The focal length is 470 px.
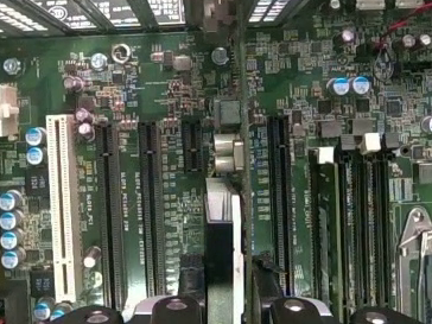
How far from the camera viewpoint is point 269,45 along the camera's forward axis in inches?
8.80

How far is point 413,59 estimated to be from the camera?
226 mm

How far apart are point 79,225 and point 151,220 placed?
0.113 feet

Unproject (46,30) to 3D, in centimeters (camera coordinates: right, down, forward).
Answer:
(-7.7, -6.0, 20.7)

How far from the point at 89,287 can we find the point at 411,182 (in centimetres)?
16.4

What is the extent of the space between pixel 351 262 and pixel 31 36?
18.9 centimetres

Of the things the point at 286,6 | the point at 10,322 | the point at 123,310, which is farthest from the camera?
the point at 123,310

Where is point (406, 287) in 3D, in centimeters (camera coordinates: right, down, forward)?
(9.3, 6.1, 23.5)

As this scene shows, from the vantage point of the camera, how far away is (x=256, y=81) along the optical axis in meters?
0.225

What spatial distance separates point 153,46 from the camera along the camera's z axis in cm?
22.2

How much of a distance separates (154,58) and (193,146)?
0.152ft

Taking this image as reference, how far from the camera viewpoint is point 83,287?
0.750 feet

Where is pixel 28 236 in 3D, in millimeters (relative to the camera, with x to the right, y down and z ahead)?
(-90, 36, 226)

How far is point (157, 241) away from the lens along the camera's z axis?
22.9 centimetres

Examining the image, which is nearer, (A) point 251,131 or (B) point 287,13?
(B) point 287,13

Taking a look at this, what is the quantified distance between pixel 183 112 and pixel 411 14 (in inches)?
4.55

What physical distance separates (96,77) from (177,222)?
0.080 m

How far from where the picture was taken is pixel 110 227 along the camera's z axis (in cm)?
22.8

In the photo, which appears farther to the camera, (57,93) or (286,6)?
(57,93)

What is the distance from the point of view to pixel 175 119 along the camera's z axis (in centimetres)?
22.5

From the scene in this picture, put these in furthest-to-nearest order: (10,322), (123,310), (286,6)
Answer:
1. (123,310)
2. (10,322)
3. (286,6)

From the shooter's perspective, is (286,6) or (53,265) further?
(53,265)

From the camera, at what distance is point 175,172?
227 mm
